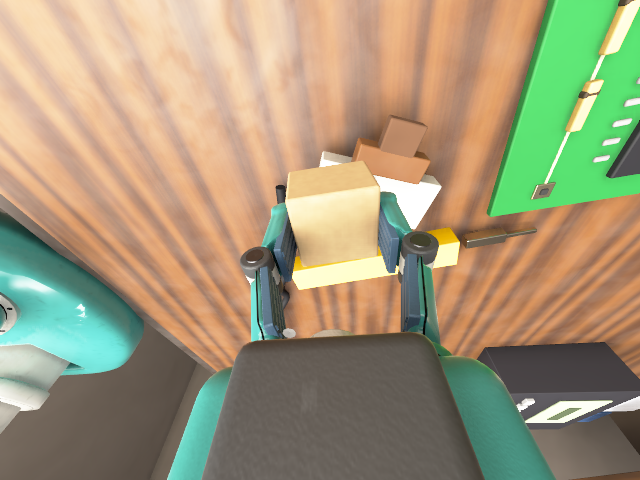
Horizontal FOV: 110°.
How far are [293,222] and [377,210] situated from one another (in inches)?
1.75

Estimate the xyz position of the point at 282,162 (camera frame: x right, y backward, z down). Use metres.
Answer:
(-0.044, -0.265, -0.091)

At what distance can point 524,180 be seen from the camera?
0.26 meters

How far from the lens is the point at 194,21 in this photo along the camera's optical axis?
188mm

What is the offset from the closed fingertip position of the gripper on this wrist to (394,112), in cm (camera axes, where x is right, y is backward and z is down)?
(6.7, -9.3, -12.0)

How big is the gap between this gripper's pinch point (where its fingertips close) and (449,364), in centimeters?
9.5

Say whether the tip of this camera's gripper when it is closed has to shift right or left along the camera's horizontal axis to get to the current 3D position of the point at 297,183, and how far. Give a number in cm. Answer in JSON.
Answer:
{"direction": "left", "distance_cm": 2.1}

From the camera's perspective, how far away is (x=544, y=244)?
0.34 meters

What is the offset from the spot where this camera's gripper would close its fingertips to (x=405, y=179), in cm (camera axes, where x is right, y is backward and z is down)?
(7.6, -8.9, -5.2)

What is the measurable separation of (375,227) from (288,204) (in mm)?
49

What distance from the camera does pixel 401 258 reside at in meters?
0.10

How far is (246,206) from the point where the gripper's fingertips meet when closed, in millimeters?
206

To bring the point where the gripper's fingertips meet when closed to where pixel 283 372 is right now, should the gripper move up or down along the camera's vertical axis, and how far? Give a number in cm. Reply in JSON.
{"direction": "down", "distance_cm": 2.7}

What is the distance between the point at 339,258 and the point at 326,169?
0.05m

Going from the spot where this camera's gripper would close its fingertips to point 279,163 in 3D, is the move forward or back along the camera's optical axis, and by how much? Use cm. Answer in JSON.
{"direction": "forward", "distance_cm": 13.0}

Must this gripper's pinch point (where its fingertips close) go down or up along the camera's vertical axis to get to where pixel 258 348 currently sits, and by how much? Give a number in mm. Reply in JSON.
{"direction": "down", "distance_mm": 26}

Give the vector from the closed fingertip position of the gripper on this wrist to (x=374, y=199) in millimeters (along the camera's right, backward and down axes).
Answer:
(19, 22, -12)

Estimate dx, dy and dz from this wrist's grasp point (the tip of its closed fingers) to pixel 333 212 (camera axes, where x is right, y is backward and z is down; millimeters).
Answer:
(-2, 19, -6)

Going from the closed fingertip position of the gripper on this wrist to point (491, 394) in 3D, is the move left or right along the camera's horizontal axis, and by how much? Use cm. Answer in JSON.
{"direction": "right", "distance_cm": 2.5}

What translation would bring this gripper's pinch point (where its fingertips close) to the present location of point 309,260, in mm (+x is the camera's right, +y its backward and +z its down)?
(-15, -1, 21)
